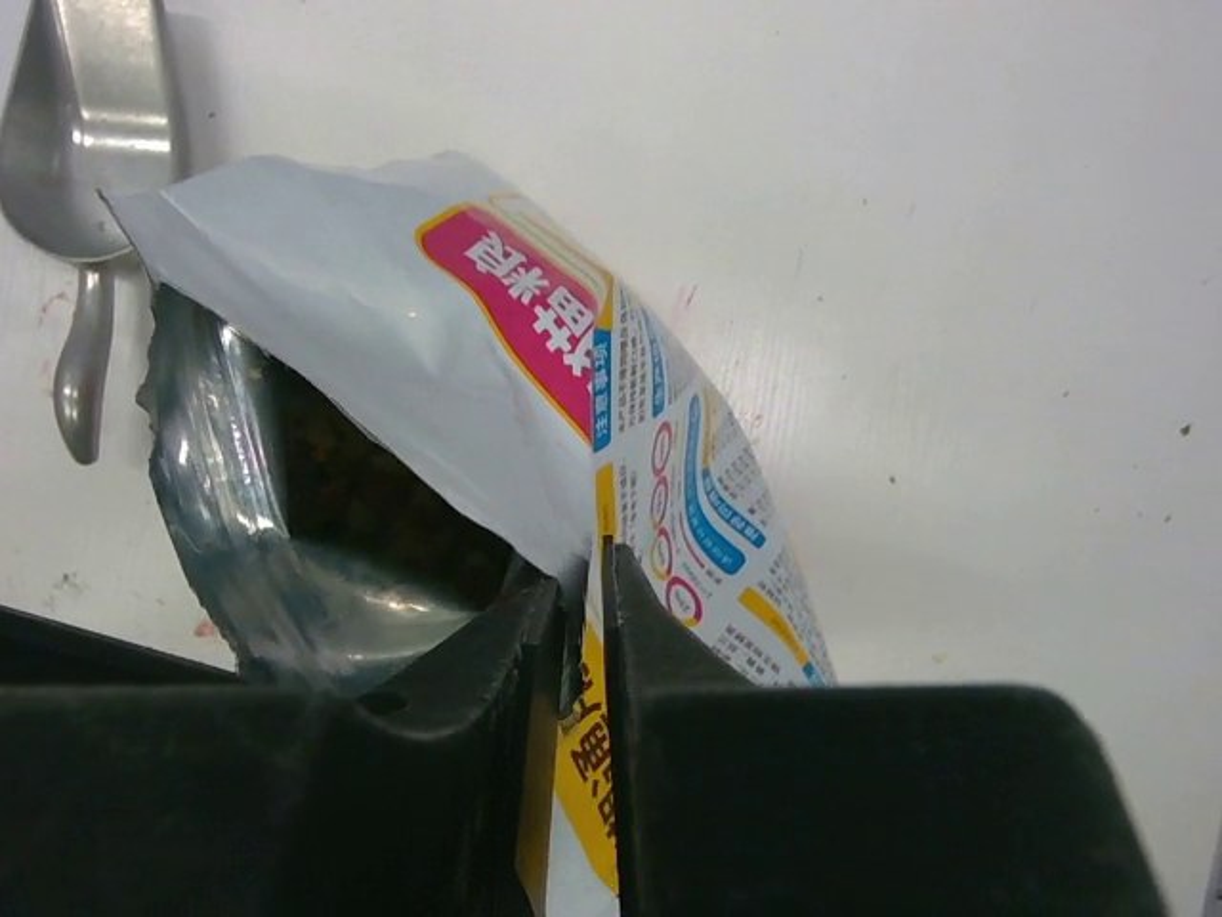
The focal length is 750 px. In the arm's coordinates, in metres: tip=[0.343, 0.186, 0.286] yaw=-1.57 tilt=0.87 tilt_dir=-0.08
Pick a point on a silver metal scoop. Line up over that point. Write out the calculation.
Silver metal scoop: pixel (86, 128)
Where the gripper would land: (561, 497)
Offset right in the picture ≈ -0.246 m
Offset up in the picture ≈ 0.196 m
Picture right, in the arm's axes = (cos(yaw), sin(yaw)) = (cos(-1.57), sin(-1.57)) = (0.001, -1.000)
Picture up, in the arm's axes = (-sin(yaw), cos(yaw)) = (1.000, 0.001)
Move = offset right · picture right + offset up · picture up = -0.246 · (0.001, -1.000) + 0.196 · (1.000, 0.001) = (0.196, 0.246) m
Target = tip + move = (0.343, 0.186) + (0.196, 0.246) = (0.539, 0.432) m
Length of the move = √(0.196² + 0.246²) = 0.315 m
Lined up already (within 0.02 m)? 0.315 ≥ 0.02, so no
